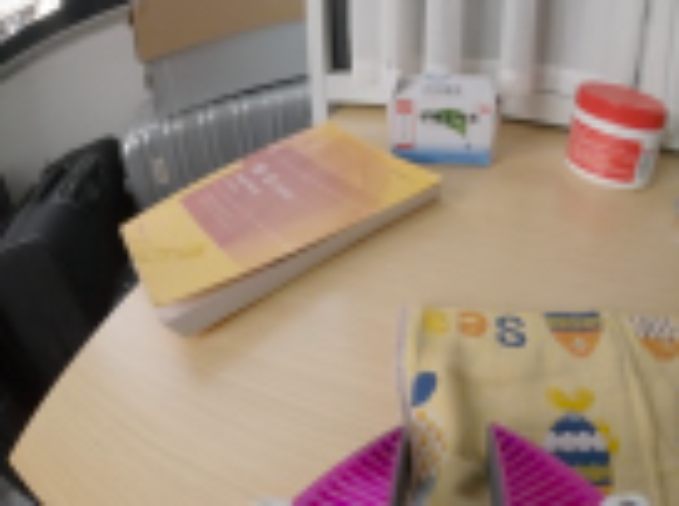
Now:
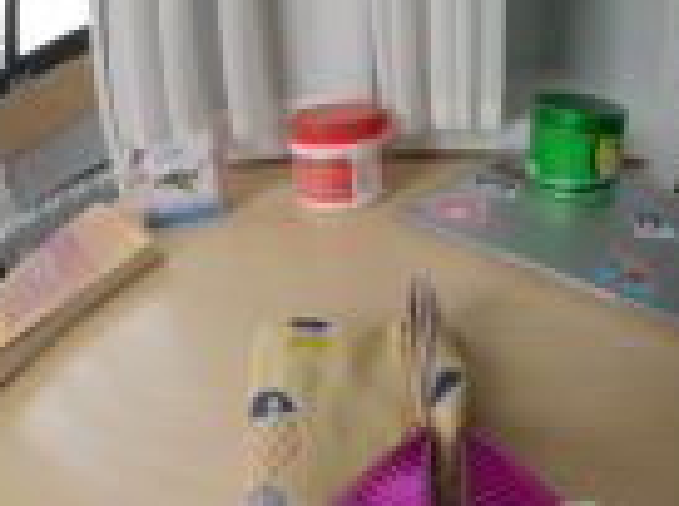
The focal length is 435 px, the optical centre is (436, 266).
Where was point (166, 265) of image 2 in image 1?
[442, 208]
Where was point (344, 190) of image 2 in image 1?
[627, 171]
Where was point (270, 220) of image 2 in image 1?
[548, 184]
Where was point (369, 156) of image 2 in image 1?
[654, 146]
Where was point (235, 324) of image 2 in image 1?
[574, 287]
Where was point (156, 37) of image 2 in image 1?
out of view
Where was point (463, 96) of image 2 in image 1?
out of view
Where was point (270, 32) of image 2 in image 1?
out of view
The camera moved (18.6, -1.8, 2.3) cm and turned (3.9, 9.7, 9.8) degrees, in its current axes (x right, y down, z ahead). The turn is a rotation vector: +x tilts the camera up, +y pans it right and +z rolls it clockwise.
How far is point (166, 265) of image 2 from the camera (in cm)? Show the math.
Match in image 1: (442, 208)
Lens distortion: too large to triangulate
Depth ~ 33.5 cm
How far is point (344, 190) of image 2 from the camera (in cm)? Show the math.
Match in image 1: (627, 171)
Lens distortion: too large to triangulate
Depth ~ 39.3 cm
